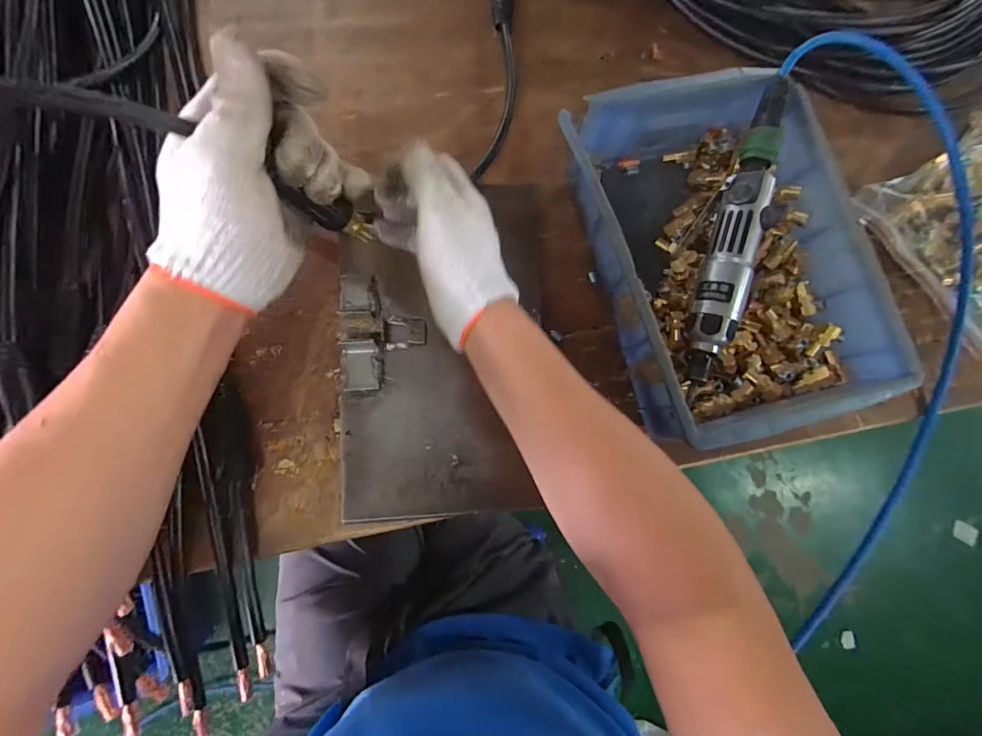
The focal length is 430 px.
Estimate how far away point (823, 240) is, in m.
0.332
